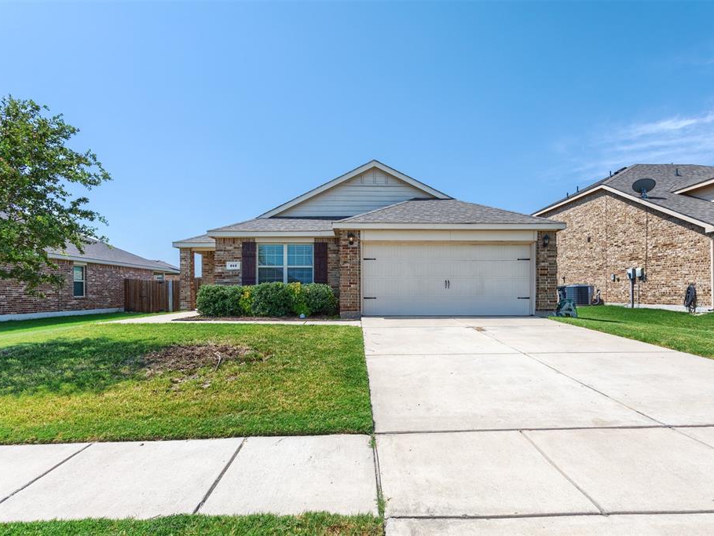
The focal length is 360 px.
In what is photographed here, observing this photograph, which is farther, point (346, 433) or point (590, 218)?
point (590, 218)

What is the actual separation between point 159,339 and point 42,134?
12.8 ft

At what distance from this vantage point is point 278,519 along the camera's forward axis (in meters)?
2.19

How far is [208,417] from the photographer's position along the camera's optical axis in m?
3.70

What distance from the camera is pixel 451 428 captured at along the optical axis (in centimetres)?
335

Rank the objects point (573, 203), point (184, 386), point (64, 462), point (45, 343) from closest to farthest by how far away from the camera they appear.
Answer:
1. point (64, 462)
2. point (184, 386)
3. point (45, 343)
4. point (573, 203)

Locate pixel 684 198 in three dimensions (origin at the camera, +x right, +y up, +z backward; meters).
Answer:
(14.79, 3.14, -15.37)

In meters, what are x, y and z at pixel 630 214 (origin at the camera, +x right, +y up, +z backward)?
(12.36, 2.44, -15.49)

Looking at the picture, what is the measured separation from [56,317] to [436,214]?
1520cm

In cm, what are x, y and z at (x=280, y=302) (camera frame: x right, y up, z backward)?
(-228, -105, -1082)

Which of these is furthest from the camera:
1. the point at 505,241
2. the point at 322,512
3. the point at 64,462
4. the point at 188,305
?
the point at 188,305

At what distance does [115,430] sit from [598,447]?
4380 millimetres

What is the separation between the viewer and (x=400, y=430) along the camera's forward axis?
11.0 ft

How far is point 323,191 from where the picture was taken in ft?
45.7

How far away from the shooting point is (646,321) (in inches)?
430

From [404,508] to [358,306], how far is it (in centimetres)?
858

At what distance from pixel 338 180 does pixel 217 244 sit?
5.01 m

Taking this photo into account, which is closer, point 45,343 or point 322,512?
point 322,512

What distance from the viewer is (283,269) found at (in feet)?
39.5

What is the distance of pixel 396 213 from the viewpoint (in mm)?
11639

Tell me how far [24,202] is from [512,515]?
786 centimetres

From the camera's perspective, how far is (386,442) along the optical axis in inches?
123

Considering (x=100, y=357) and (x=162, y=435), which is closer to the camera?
(x=162, y=435)
